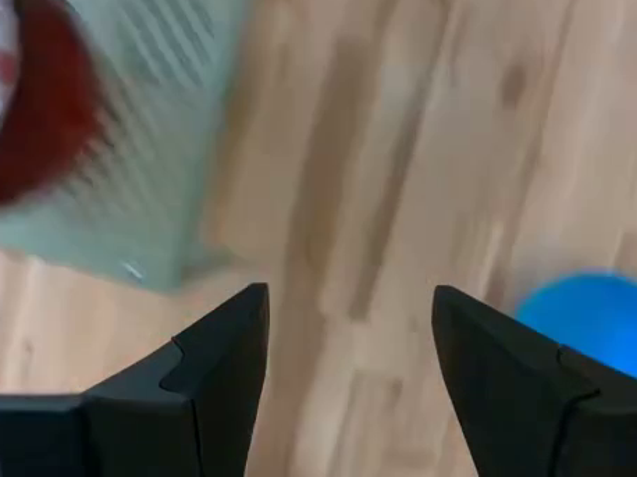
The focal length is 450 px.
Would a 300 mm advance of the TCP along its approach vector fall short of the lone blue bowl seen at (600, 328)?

No.

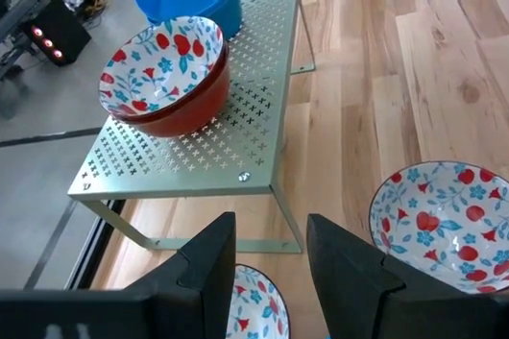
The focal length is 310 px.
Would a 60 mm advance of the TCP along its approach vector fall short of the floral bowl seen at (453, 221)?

Yes.

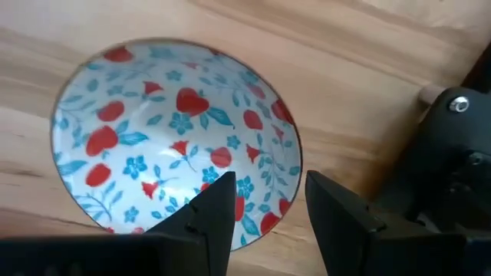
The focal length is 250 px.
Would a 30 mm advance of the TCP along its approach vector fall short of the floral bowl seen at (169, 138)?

Yes.

